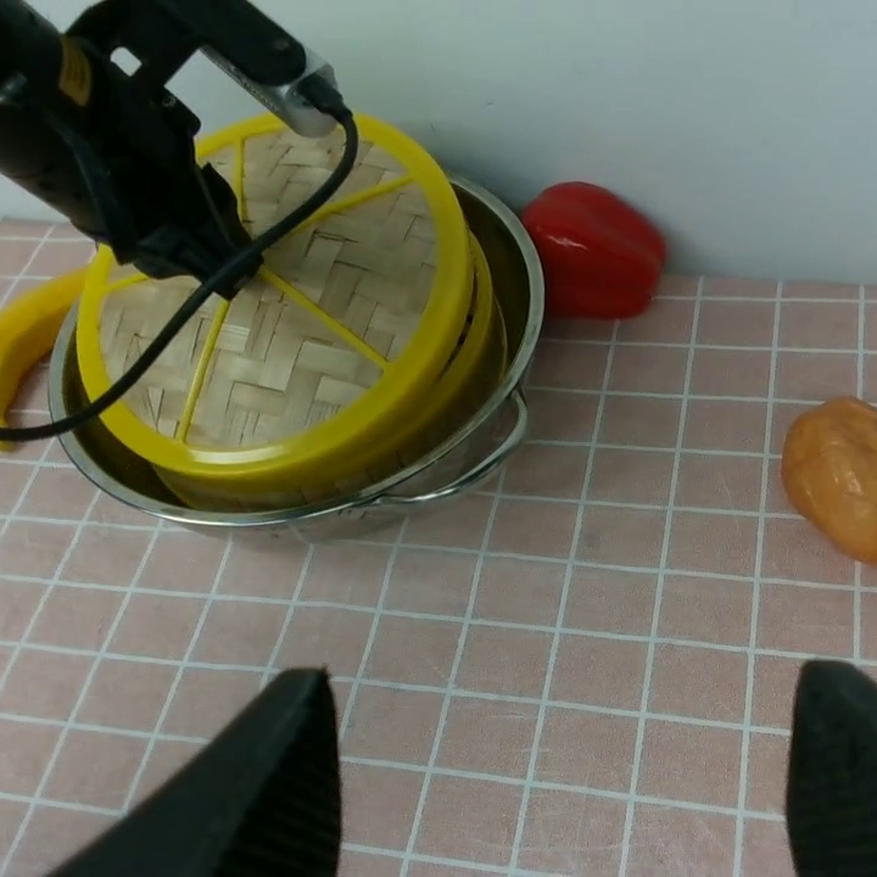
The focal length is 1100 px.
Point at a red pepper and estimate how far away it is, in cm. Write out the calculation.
Location: (597, 249)
Edges: (579, 181), (619, 318)
Apparent size = sqrt((619 - 579)^2 + (318 - 181)^2) = 143 px
Physical size ≈ 8.5 cm
Distance = focal length * physical size / apparent size = 1100 * 8.5 / 143 = 65.4 cm
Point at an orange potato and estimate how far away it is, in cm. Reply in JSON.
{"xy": [864, 481], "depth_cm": 52.0}
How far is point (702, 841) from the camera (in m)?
0.489
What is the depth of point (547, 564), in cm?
58.7
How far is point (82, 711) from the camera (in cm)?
57.7
